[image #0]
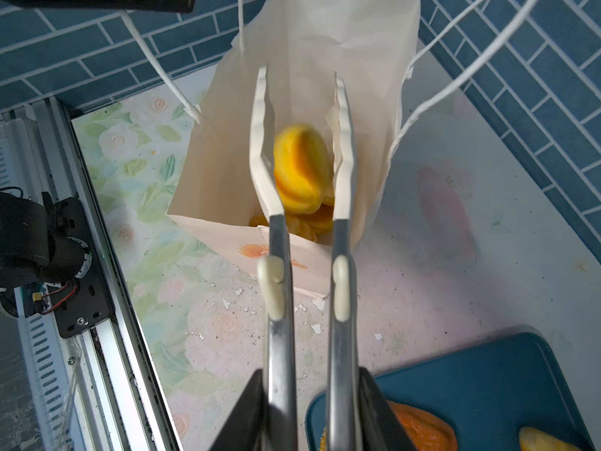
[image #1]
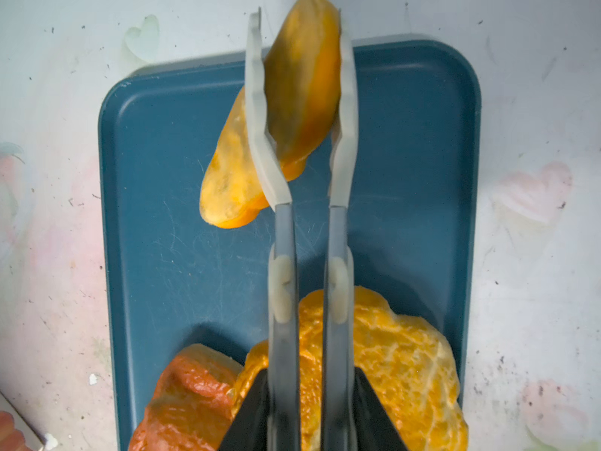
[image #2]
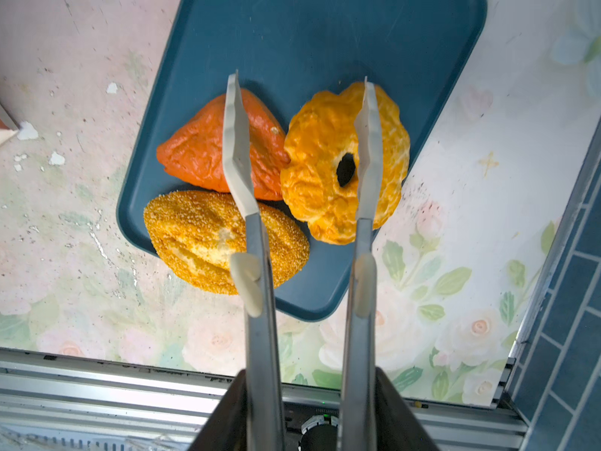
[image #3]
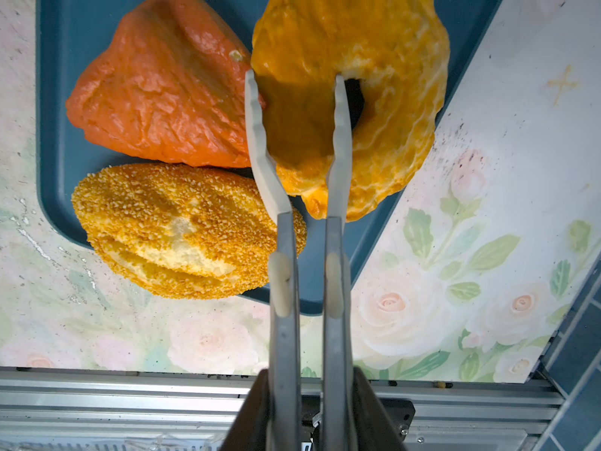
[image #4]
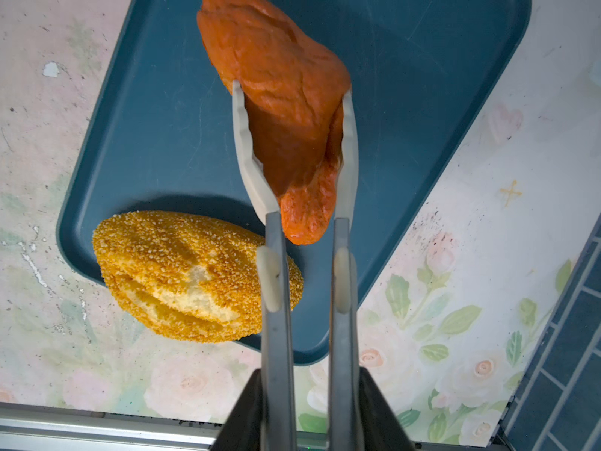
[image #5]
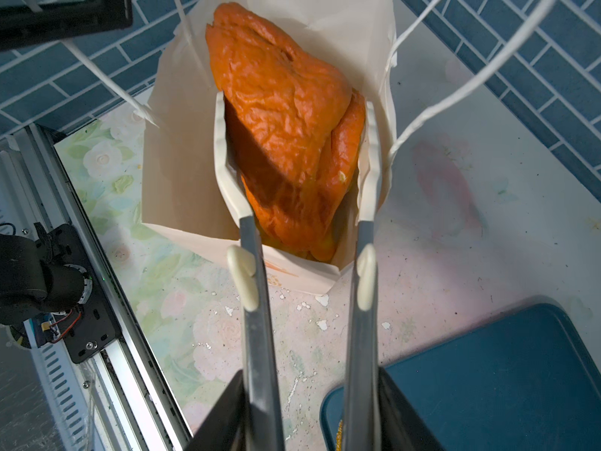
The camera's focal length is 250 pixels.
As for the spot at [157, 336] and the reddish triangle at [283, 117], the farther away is the spot at [157, 336].
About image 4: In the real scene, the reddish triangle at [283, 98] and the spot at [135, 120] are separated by six inches, point to point.
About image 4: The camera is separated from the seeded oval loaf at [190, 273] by seven inches.
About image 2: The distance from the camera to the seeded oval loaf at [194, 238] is nine inches.
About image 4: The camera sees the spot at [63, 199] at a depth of nine inches.
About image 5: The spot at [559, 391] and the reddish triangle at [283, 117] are nineteen inches apart.
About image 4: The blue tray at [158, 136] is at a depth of eight inches.
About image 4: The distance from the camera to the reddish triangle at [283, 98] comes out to five inches.
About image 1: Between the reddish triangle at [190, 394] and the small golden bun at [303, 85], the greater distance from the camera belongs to the reddish triangle.
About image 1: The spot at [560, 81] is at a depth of six inches.
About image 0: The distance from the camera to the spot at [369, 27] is nine inches.
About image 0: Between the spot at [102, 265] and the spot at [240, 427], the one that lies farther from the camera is the spot at [102, 265].
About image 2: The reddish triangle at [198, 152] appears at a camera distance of nine inches.
